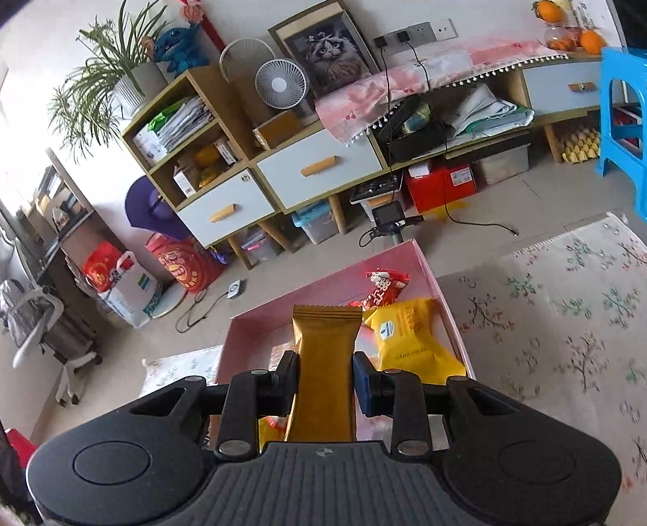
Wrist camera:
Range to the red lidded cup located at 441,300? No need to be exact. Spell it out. no red lidded cup visible
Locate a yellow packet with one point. 411,336
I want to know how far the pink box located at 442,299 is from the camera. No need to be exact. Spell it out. twenty-three centimetres
